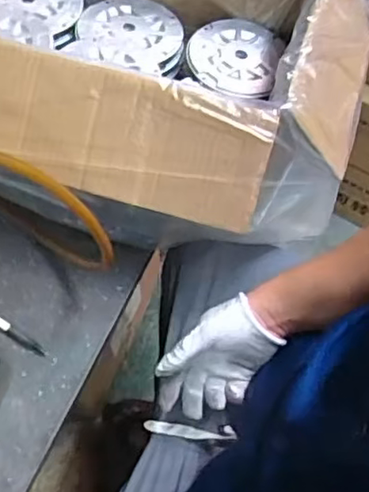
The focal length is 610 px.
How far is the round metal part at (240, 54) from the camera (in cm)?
78.8
